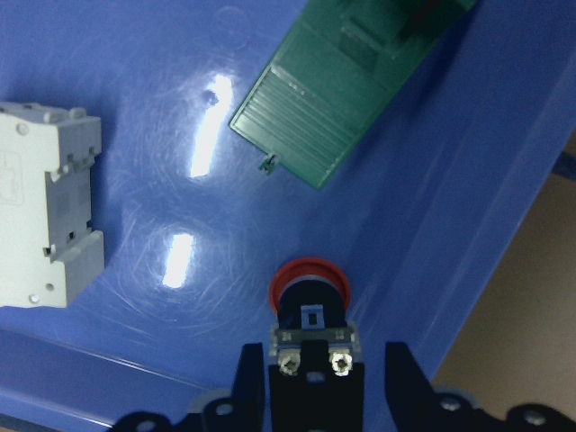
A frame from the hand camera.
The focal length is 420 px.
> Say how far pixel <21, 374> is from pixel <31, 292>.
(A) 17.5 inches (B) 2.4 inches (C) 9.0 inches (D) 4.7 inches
B
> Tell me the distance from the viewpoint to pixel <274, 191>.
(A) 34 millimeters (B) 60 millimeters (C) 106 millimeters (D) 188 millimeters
D
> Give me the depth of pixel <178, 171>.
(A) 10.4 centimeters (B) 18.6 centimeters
B
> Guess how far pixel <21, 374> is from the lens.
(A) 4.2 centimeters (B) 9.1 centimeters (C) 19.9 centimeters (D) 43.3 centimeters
C
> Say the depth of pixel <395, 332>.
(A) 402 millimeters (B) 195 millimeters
B
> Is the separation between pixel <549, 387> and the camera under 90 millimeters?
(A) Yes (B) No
B
